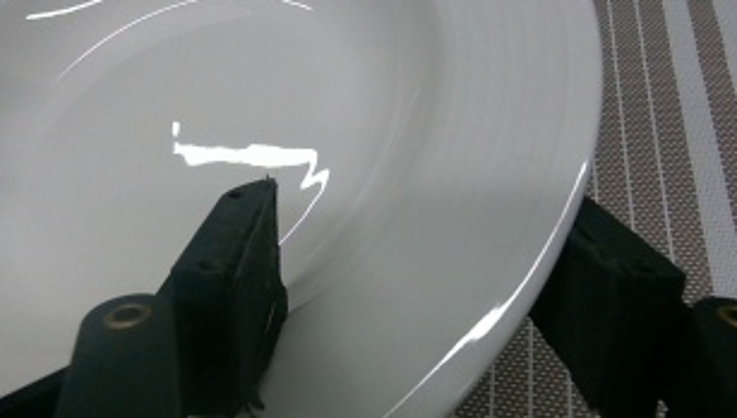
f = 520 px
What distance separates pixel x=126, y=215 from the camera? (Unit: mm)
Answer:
Roughly 134 millimeters.
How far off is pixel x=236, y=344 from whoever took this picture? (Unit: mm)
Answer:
Pixel x=236, y=344 sits about 67 millimeters away.
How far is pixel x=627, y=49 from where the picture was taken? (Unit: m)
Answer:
Approximately 0.249 meters.
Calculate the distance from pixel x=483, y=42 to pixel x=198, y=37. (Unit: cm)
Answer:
Around 10.3 centimeters.
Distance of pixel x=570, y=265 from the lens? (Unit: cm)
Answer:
That's 7.7 centimeters.
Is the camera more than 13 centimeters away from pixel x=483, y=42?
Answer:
No.
